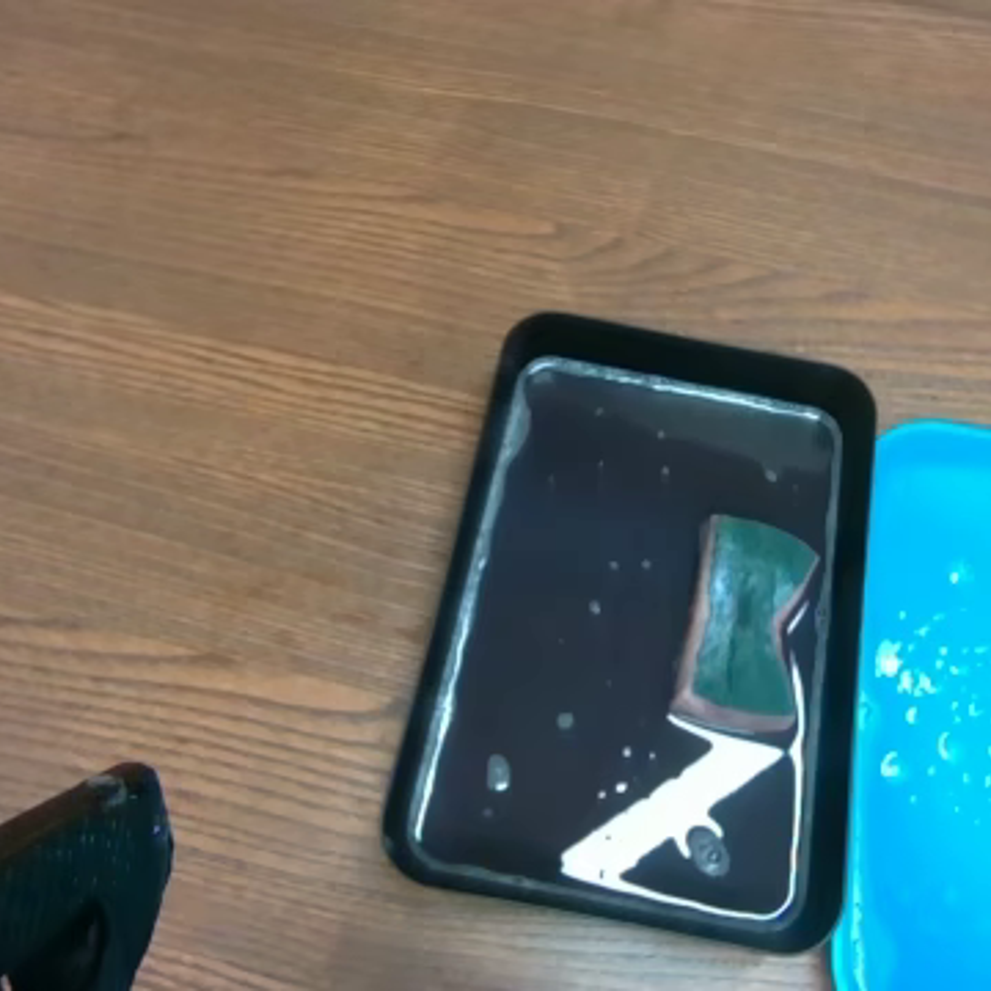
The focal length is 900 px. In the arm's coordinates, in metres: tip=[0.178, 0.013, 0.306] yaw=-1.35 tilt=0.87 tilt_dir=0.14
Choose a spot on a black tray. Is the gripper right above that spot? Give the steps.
Black tray: pixel (659, 436)
Spot straight below the gripper: (534, 866)
Gap right in the image ≈ 0.056 m
Gap up in the image ≈ 0.205 m
Image right, in the arm's axes = (cos(yaw), sin(yaw)) = (cos(-1.35), sin(-1.35)) = (0.219, -0.976)
Image up, in the arm's axes = (-sin(yaw), cos(yaw)) = (0.976, 0.219)
Move = gap right * image right + gap up * image up = 0.056 * (0.219, -0.976) + 0.205 * (0.976, 0.219) = (0.212, -0.010) m
Target = tip + move = (0.178, 0.013) + (0.212, -0.010) = (0.390, 0.003) m
Length of the move = sqrt(0.212^2 + (-0.010)^2) = 0.212 m
Lined up (within 0.02 m)? 0.212 >= 0.02, so no
